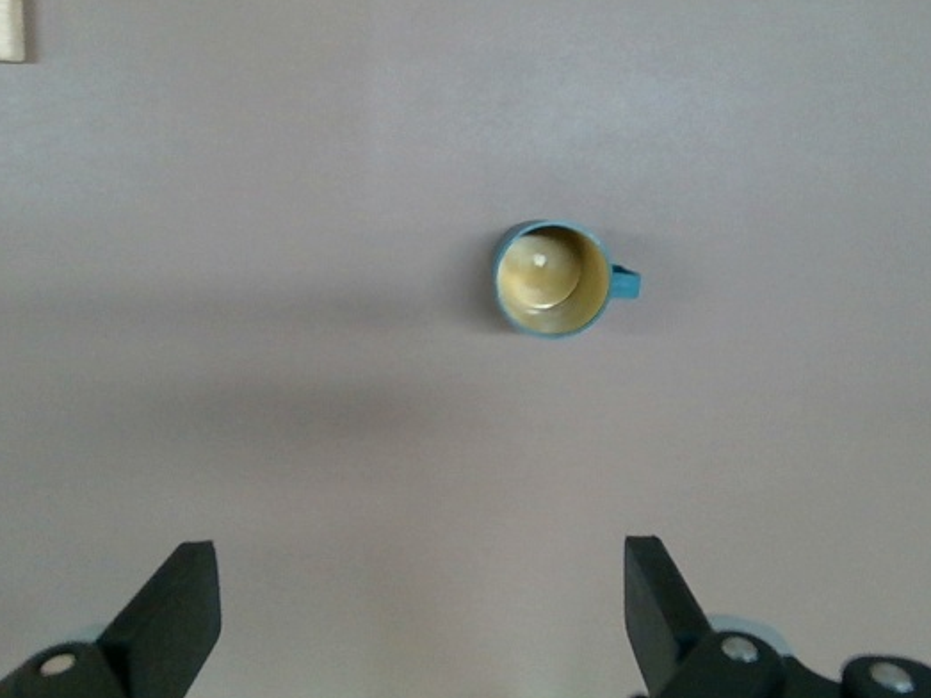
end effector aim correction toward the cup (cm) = right: 9 / up: 3
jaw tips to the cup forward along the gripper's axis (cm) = 40
